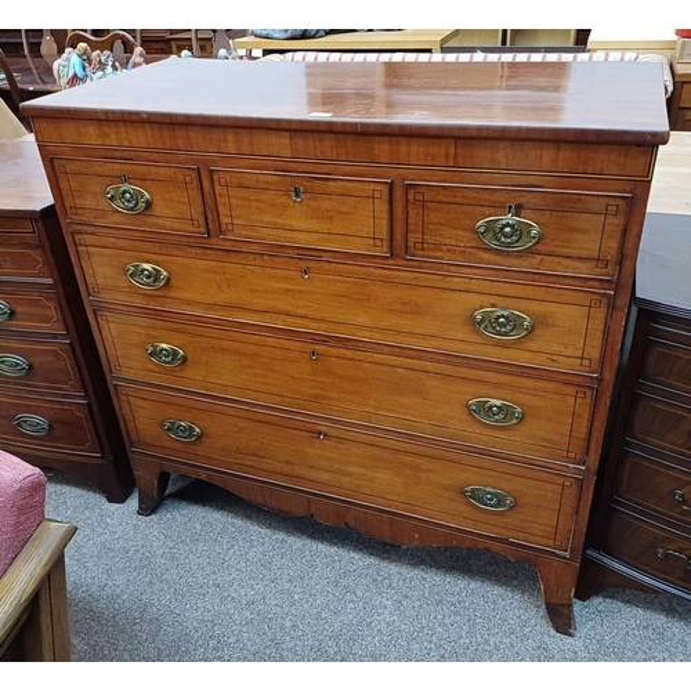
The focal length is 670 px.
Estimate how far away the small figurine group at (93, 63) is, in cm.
261.7
